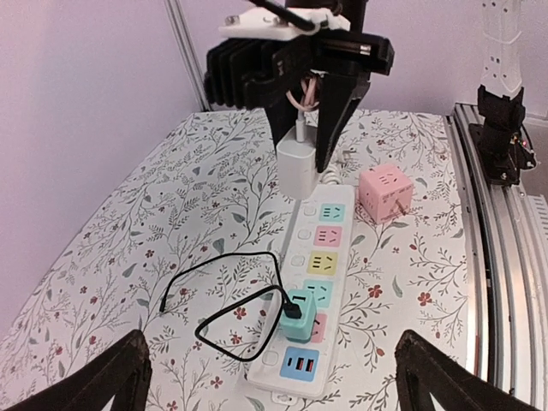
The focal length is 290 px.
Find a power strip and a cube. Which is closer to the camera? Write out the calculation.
Power strip: pixel (295, 368), depth: about 25.5 cm
Cube: pixel (385, 192), depth: about 36.6 cm
Compare the depths: 25.5 < 36.6
Closer: power strip
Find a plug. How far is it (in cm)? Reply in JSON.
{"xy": [297, 325], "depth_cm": 24.5}
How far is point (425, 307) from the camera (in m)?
0.296
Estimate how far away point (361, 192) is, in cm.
41.7
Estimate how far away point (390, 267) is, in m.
0.348
